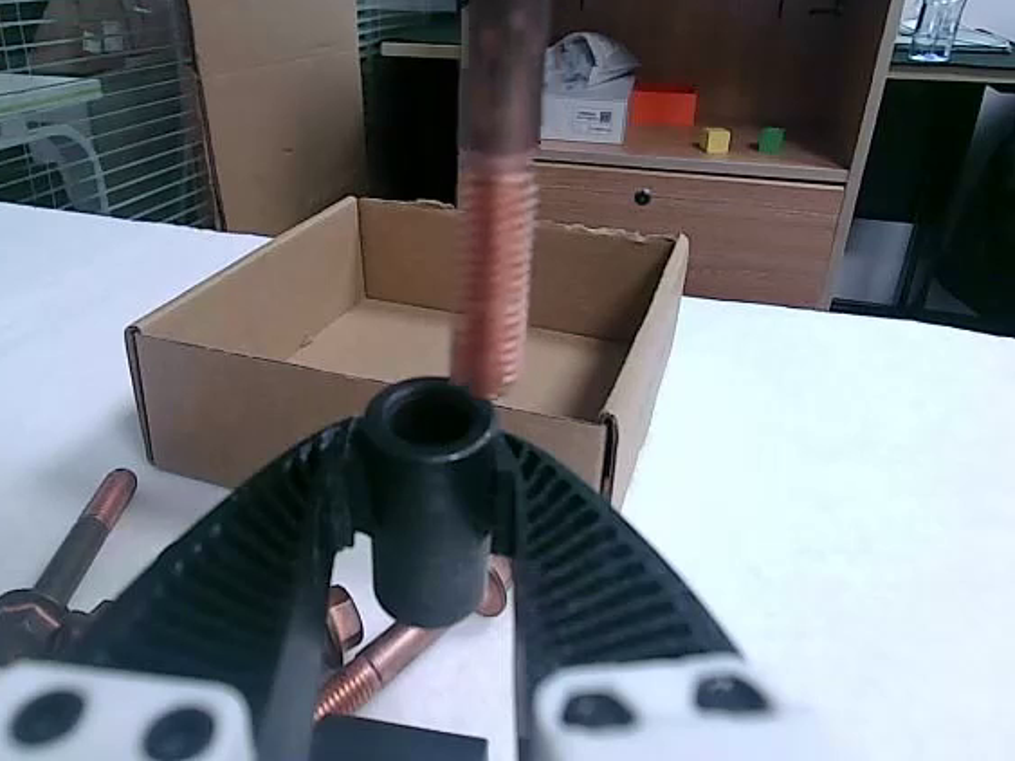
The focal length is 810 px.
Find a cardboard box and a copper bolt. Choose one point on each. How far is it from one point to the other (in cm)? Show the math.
Cardboard box: at (586, 112), depth: about 120.1 cm
Copper bolt: at (397, 644), depth: about 19.6 cm
Difference in the image plane: about 44.5 cm
Depth difference = 120.1 - 19.6 = 100.5 cm
Distance = sqrt(difference in the image plane^2 + depth difference^2) = sqrt(44.5^2 + 100.5^2) = 109.9 cm
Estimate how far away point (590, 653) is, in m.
0.084
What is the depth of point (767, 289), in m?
1.181
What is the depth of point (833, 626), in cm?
22.0
